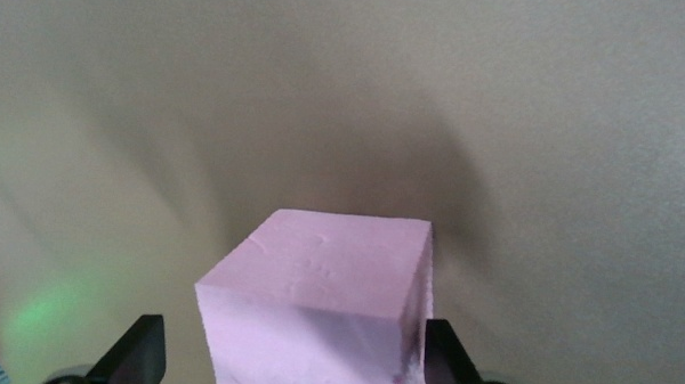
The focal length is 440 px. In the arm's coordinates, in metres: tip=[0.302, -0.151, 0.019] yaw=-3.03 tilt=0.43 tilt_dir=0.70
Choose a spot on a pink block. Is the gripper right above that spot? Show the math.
Pink block: at (315, 309)
Going straight down, the gripper lands at: (295, 341)
Gap right in the picture ≈ 0.022 m
Gap up in the picture ≈ 0.040 m
Picture right, in the arm's axes = (cos(yaw), sin(yaw)) = (cos(-3.03), sin(-3.03)) = (-0.994, -0.111)
Picture up, in the arm's axes = (-sin(yaw), cos(yaw)) = (0.111, -0.994)
Move = gap right × picture right + gap up × picture up = 0.022 × (-0.994, -0.111) + 0.040 × (0.111, -0.994) = (-0.017, -0.042) m
Goal = tip + move = (0.302, -0.151) + (-0.017, -0.042) = (0.285, -0.193) m
Length of the move = √((-0.017)² + (-0.042)²) = 0.045 m
Lined up (within 0.02 m)? 0.045 ≥ 0.02, so no
